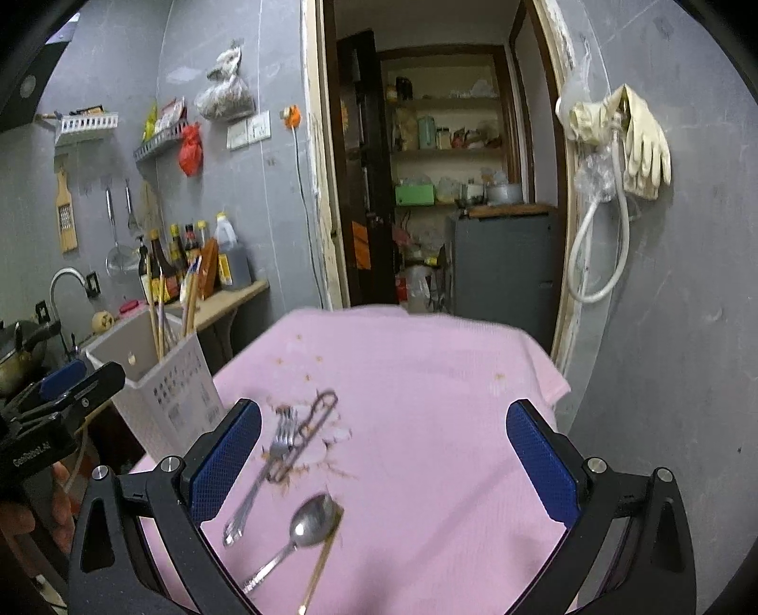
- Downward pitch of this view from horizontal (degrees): 23
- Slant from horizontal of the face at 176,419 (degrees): 88
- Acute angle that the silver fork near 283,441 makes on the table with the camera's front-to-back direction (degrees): 10
